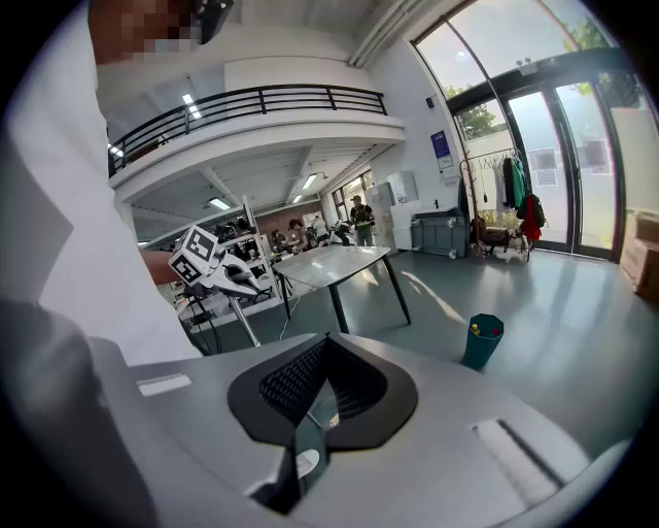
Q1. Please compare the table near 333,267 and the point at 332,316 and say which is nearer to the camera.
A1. table near 333,267

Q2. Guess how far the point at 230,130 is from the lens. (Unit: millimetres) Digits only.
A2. 1422

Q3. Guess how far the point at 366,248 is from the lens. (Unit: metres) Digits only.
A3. 1.29

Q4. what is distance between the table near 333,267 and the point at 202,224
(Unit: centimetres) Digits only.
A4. 214

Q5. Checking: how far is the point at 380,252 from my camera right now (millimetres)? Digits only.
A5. 1065

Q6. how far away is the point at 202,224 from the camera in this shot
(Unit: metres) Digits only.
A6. 1.88

